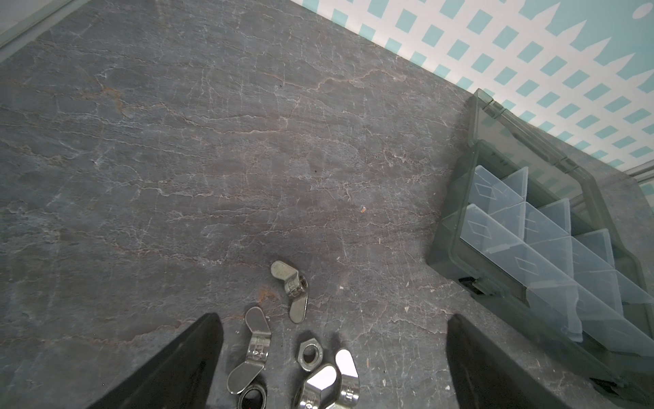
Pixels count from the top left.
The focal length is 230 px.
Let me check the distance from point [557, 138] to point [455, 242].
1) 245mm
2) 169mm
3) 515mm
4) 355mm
3
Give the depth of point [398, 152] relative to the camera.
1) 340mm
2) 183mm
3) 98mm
1
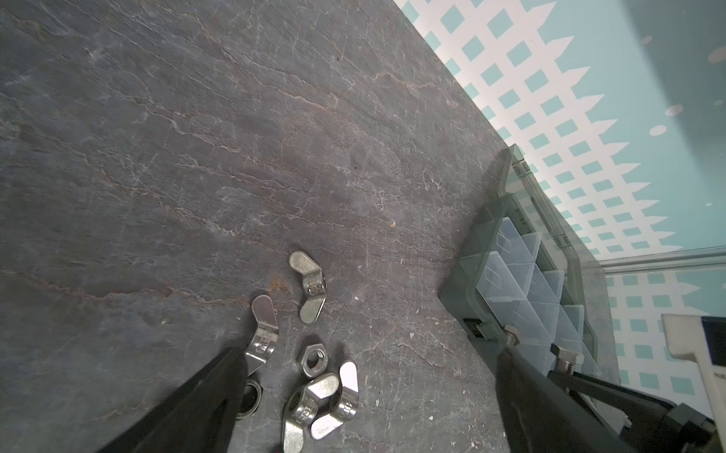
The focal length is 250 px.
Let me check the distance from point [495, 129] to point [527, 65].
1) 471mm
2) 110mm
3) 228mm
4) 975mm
2
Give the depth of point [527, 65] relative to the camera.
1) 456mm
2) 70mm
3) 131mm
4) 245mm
1
